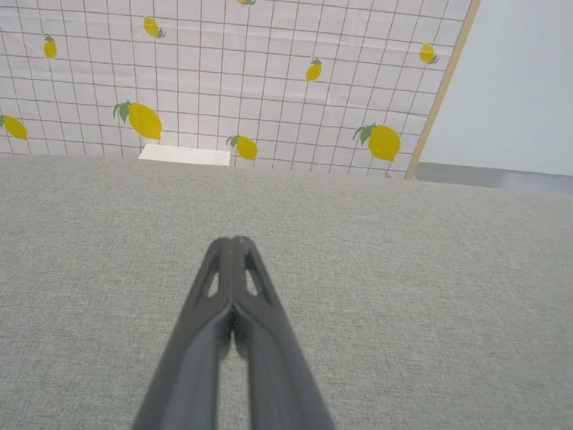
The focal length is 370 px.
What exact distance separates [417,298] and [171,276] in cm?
18.2

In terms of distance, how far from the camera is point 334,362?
23.1 cm

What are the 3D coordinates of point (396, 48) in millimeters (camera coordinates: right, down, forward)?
(233, -360, 852)

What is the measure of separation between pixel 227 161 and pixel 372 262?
2.139 feet

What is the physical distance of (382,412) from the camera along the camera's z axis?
212mm

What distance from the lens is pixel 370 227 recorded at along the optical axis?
361mm

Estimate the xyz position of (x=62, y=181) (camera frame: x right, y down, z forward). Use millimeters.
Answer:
(-236, -37, 357)

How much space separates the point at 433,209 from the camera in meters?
0.411

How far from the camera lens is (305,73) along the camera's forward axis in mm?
859

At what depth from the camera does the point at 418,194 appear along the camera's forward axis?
0.443m

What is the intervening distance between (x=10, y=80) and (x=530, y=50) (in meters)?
1.320

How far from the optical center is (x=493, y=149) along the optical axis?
1.230 metres

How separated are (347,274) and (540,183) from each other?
4.112 ft

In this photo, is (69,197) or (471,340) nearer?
(471,340)

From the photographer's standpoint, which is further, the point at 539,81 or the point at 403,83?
the point at 539,81

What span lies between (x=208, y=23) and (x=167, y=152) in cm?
30.8

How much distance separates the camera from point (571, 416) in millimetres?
233

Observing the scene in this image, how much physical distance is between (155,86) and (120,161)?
0.491 m

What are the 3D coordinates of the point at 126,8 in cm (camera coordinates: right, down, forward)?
(-33.4, -43.8, 73.4)

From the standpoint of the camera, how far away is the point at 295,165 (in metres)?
0.991

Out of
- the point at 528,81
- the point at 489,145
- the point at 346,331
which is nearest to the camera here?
the point at 346,331

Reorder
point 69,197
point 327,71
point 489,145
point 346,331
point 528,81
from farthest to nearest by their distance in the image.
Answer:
point 489,145 > point 528,81 > point 327,71 > point 69,197 > point 346,331
